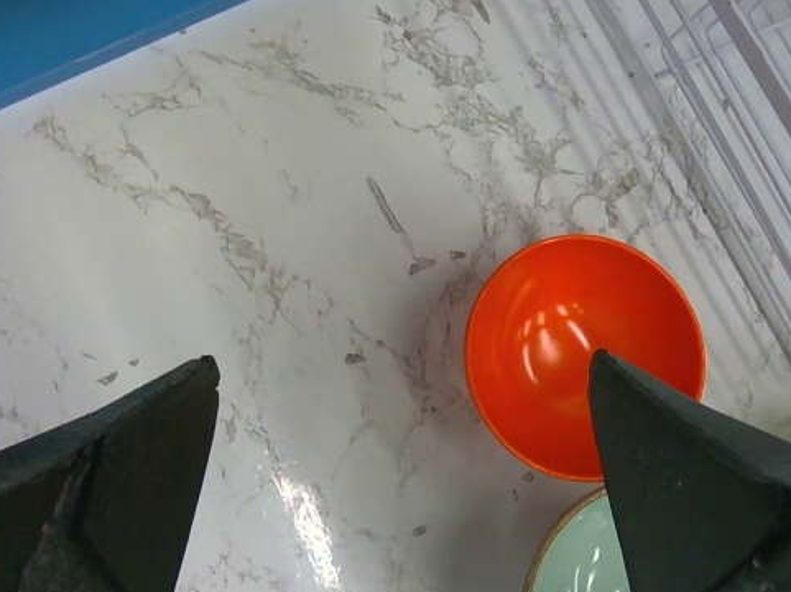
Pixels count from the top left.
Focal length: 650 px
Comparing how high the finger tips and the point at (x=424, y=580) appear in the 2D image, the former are higher.
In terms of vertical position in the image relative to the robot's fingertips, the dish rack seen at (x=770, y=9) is further up.
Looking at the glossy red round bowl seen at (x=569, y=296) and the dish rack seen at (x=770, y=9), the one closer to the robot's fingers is the glossy red round bowl.
